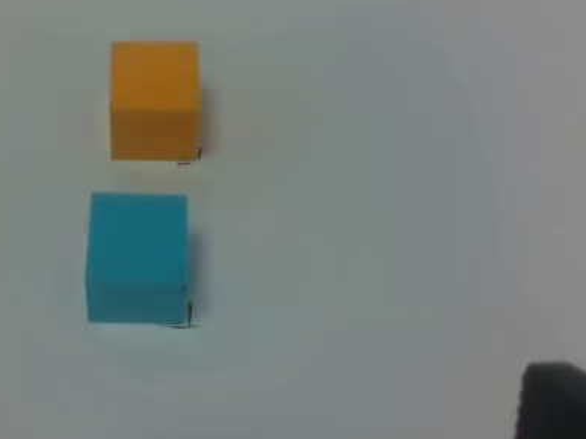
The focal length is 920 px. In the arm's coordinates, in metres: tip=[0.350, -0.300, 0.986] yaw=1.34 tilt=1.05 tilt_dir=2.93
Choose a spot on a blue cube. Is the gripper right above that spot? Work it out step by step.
Blue cube: at (138, 260)
Spot straight below the gripper: below the image
Error right in the image ≈ -0.006 m
Error up in the image ≈ 0.150 m
Image right, in the arm's axes = (cos(yaw), sin(yaw)) = (cos(1.34), sin(1.34)) = (0.229, 0.973)
Image up, in the arm's axes = (-sin(yaw), cos(yaw)) = (-0.973, 0.229)
Move = error right × image right + error up × image up = -0.006 × (0.229, 0.973) + 0.150 × (-0.973, 0.229) = (-0.147, 0.029) m
Target = tip + move = (0.350, -0.300) + (-0.147, 0.029) = (0.203, -0.271) m
Distance to move = √((-0.147)² + 0.029²) = 0.150 m
Lined up (within 0.02 m)? 0.150 ≥ 0.02, so no
